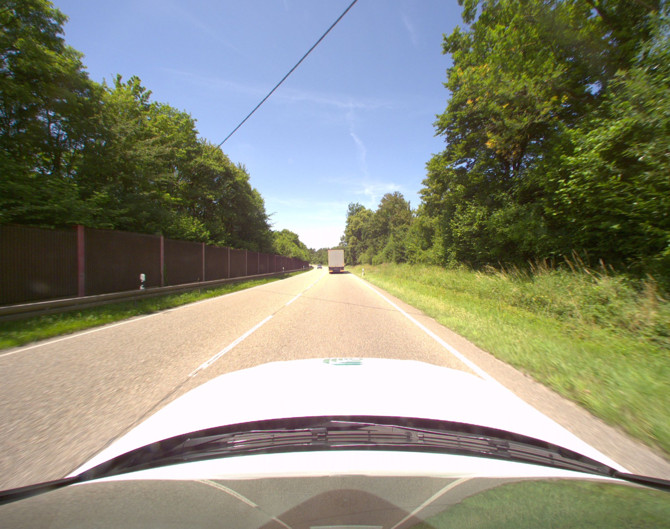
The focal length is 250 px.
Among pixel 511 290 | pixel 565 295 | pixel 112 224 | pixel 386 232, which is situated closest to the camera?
pixel 565 295

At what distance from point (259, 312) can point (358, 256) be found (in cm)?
6579

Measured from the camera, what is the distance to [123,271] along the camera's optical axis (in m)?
10.5

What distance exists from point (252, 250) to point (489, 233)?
23.0 m

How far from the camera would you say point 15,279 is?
6999 millimetres

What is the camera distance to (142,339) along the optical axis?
5.37m

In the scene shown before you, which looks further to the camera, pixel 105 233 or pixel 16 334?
pixel 105 233

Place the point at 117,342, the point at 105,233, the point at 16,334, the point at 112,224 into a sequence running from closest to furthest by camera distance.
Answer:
the point at 117,342, the point at 16,334, the point at 105,233, the point at 112,224

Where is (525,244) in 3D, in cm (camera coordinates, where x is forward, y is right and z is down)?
(944, 700, -68)

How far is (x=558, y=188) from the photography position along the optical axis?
7857mm

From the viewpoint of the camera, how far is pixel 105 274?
9702mm

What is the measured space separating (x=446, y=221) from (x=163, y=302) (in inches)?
656

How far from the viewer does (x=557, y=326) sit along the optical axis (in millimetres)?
5552

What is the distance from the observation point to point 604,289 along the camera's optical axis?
18.4ft

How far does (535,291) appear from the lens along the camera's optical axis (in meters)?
7.68

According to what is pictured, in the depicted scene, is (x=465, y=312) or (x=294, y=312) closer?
(x=465, y=312)

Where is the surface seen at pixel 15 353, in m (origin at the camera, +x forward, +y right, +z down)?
(4.67, -6.03, 1.66)

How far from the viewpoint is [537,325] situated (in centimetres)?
569

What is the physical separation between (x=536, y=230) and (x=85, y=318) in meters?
14.7

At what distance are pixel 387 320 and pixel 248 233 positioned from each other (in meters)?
27.4

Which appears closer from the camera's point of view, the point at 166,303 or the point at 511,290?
the point at 511,290

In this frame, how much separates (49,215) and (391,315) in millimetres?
11193

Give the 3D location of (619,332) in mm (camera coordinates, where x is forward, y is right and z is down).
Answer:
(4945, 5522, 1359)
